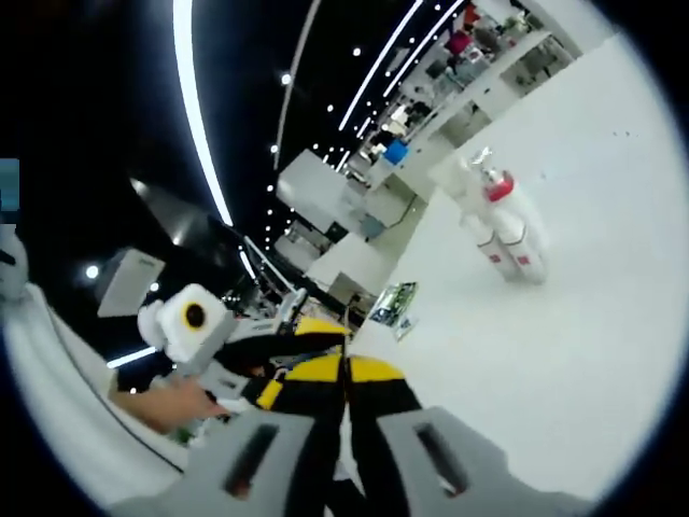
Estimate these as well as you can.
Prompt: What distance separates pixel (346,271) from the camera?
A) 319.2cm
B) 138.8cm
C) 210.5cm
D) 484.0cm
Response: C) 210.5cm

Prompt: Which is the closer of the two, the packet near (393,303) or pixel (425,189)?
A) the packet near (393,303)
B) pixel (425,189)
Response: A) the packet near (393,303)

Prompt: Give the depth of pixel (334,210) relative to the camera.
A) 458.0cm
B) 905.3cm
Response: A) 458.0cm

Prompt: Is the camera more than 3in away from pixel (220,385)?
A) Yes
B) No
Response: A) Yes

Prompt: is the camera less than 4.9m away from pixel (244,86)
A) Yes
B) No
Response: A) Yes

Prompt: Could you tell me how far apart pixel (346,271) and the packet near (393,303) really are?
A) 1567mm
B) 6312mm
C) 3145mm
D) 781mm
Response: A) 1567mm

